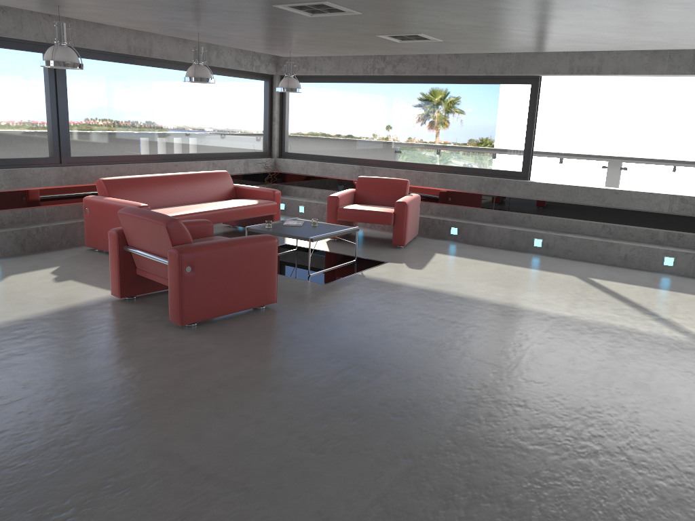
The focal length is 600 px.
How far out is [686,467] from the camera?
10.4ft

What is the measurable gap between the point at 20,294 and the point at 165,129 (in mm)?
4248

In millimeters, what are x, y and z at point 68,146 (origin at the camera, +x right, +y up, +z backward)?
(-3621, 1474, -7803)

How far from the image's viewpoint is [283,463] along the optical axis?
304 centimetres

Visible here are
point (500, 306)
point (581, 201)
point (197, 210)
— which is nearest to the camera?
point (500, 306)

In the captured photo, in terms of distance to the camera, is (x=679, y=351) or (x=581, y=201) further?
(x=581, y=201)

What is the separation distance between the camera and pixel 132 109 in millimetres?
8608

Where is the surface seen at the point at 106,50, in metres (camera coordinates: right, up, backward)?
(-3.18, 2.77, -7.94)

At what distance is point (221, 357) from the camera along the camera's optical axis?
4.33 m

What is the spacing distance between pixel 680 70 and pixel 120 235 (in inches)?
273

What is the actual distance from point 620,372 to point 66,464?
3.69 m

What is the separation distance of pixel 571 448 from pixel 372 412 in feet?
3.73

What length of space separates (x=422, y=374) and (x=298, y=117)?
25.4 ft

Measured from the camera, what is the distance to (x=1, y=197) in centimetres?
709

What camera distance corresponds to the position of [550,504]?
2815 mm

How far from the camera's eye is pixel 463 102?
9331mm

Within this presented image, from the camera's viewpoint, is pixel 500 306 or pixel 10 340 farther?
pixel 500 306

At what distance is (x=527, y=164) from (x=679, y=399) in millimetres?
5472

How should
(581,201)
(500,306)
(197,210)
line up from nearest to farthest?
(500,306)
(197,210)
(581,201)

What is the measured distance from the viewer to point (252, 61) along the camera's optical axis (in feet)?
33.8

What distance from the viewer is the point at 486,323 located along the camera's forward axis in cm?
538

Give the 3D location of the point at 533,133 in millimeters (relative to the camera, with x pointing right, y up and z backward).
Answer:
(2717, 1856, -8779)

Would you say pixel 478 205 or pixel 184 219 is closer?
pixel 184 219
